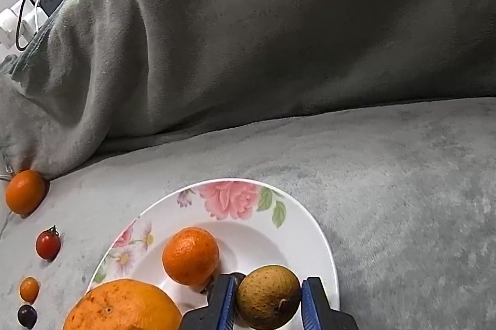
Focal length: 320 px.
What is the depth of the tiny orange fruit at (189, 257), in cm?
19.7
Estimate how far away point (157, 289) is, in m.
0.168
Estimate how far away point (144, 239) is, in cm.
22.2
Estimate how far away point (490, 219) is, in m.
0.150
